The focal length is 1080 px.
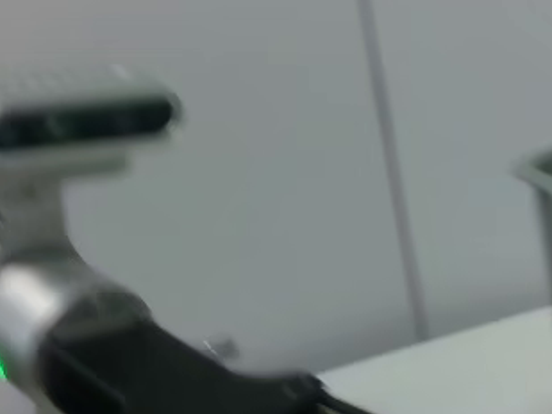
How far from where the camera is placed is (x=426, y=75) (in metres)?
0.819

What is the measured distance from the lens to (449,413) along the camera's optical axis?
2.289 feet

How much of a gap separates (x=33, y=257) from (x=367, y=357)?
43.3 centimetres

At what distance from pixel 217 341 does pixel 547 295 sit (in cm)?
27.2

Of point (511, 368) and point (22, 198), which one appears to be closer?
point (22, 198)

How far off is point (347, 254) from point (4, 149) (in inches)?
16.99

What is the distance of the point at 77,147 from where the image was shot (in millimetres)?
463

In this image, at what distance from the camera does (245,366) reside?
0.841 meters

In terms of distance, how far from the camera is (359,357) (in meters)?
0.861

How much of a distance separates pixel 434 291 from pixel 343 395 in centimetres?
14.5

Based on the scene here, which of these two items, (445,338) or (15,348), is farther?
(445,338)

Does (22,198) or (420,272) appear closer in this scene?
(22,198)

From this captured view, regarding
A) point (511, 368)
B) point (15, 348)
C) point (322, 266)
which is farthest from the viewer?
point (322, 266)

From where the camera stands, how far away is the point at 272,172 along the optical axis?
81.3 centimetres

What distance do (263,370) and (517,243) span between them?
22.7 cm

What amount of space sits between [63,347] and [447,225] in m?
0.466

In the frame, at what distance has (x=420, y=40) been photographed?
2.662ft

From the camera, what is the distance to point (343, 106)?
813 mm

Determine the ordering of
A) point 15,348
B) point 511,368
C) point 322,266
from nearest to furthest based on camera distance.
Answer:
point 15,348, point 511,368, point 322,266

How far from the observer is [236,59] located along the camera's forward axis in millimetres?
789

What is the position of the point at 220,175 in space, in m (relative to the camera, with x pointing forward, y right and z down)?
(0.806, -0.041, -0.023)

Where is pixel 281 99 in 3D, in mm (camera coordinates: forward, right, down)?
(802, 4, -80)

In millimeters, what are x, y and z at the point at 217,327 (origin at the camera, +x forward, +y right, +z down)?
(831, -45, 93)
